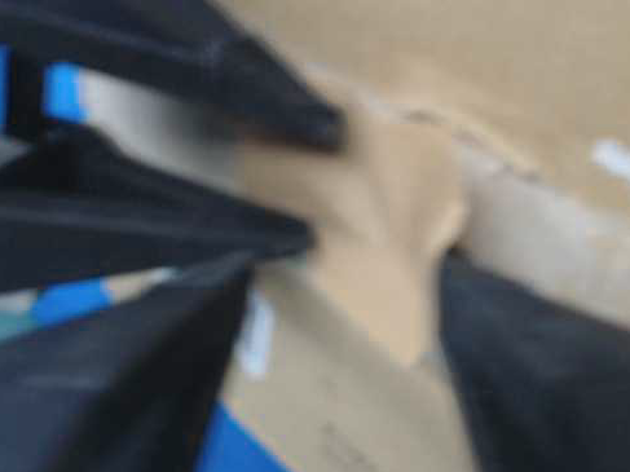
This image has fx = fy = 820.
Prompt: Not the pixel distance, the real one: how far is the surface at (386, 219) from the surface at (555, 151)?
A) 0.045 m
B) 0.090 m
Response: A

Prompt: Guess how far the surface at (516, 211) is from the lens.
A) 0.160 m
B) 0.098 m
Response: A

Prompt: How far is the tape at pixel (387, 224) from me, looking through this camera?
A) 0.106 m
B) 0.061 m
C) 0.320 m
D) 0.184 m
Response: D

Prompt: What's the distance to the surface at (509, 25) from the camera position?
A) 0.154 m
B) 0.288 m
Response: A

Prompt: The tape at pixel (387, 224) and the surface at (515, 45): distance?
A) 0.050 m
B) 0.032 m
Response: A

Prompt: Can you tell how far the surface at (237, 96) is from the camera?
A) 0.277 m
B) 0.436 m
C) 0.112 m
D) 0.176 m
Response: D

Prompt: I need to know if the surface at (573, 303) is closer than 0.3 m to the camera.
A) No
B) Yes
Response: B

